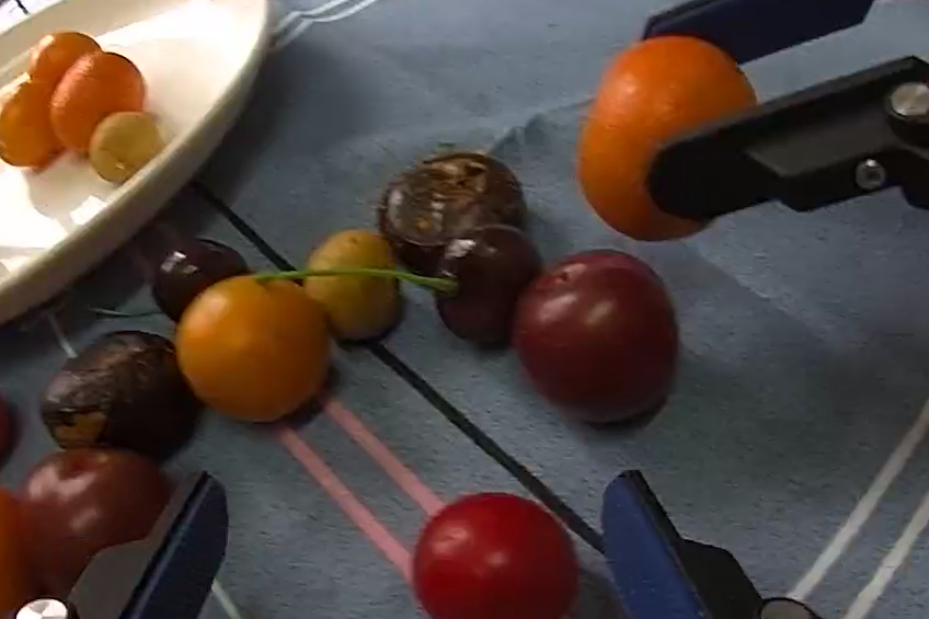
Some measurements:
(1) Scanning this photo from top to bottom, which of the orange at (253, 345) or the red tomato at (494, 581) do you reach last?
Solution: the red tomato
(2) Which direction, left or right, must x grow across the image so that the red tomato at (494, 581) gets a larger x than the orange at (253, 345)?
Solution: right
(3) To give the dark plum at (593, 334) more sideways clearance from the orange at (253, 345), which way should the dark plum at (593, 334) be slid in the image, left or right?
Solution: right
